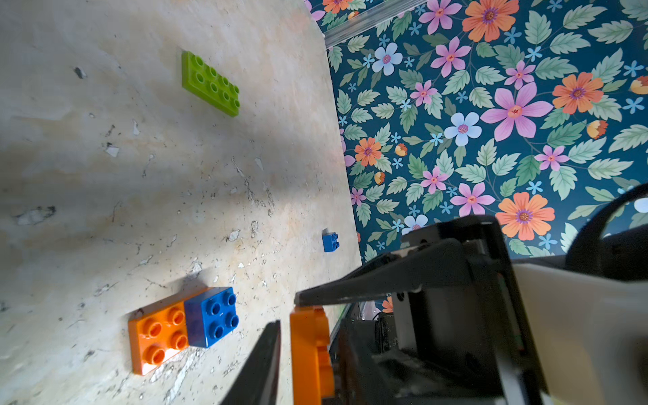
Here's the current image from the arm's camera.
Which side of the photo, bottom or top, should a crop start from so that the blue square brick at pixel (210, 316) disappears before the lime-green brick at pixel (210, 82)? bottom
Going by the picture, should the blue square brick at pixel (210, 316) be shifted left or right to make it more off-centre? left
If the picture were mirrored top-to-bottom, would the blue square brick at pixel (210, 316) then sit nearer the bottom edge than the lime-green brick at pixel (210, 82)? no
